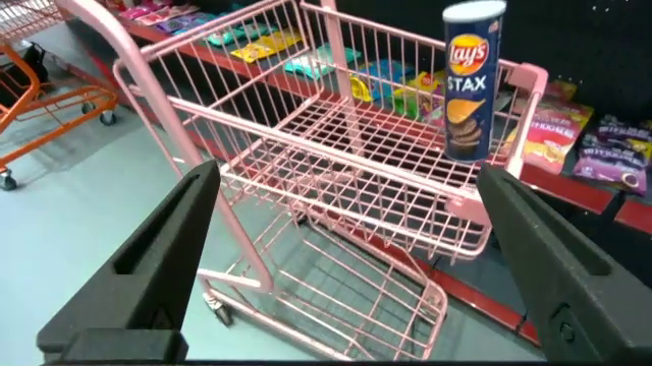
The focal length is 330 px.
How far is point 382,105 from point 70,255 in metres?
1.174

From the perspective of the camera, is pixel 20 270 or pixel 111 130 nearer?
pixel 20 270

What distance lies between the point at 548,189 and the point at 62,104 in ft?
7.229

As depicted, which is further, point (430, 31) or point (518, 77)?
point (430, 31)

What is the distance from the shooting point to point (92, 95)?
68.90 inches

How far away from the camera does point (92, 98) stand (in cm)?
168.7

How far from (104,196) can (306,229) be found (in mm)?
859

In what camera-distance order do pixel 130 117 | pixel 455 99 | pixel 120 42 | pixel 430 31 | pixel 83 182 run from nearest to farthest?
pixel 120 42 < pixel 455 99 < pixel 430 31 < pixel 83 182 < pixel 130 117

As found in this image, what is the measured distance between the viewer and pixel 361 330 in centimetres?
89.1

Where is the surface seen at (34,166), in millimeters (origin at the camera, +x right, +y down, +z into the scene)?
(-1339, -120, 1504)

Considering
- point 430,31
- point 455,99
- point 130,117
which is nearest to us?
point 455,99

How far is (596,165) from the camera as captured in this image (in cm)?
61.3

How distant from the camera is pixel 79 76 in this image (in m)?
2.020

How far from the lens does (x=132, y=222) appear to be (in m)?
1.243

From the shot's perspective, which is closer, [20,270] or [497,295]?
[497,295]

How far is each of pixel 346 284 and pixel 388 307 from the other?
139 mm

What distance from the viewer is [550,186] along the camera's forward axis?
632 mm

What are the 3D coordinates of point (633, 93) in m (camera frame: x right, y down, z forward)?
(0.663, -0.217, 0.723)

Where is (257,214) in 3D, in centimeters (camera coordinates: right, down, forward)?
(-25.1, 8.0, 118.8)

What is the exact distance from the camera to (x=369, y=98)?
2.619ft

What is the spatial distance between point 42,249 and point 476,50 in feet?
4.844

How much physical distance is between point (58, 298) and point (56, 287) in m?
0.047

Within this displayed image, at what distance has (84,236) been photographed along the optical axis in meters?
1.211
